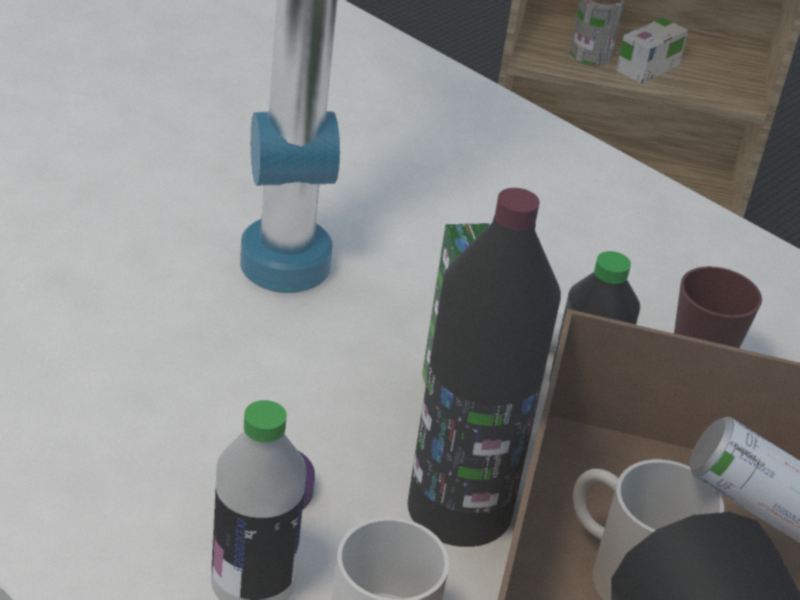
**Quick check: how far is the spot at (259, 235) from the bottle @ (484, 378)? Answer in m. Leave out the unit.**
0.42

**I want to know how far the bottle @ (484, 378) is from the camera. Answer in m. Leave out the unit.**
1.12

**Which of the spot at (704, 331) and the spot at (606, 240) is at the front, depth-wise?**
spot at (704, 331)

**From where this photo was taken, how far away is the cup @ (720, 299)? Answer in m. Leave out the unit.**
1.42

